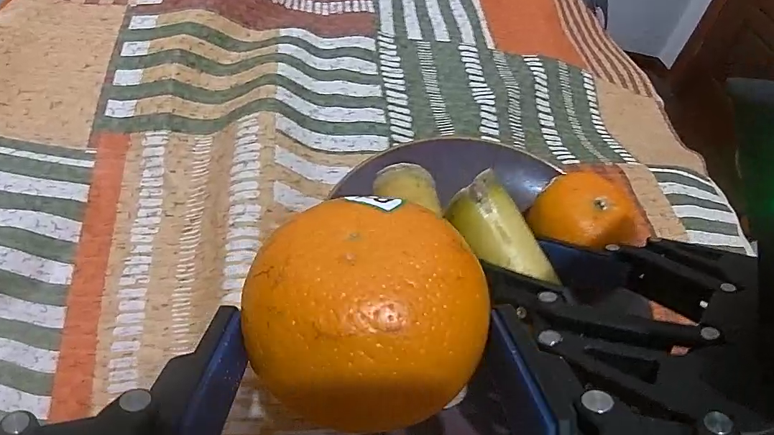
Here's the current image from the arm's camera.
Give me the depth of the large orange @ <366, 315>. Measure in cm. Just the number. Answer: 9.2
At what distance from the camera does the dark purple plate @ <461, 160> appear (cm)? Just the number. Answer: 26.1
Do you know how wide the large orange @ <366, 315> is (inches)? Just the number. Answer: 2.4
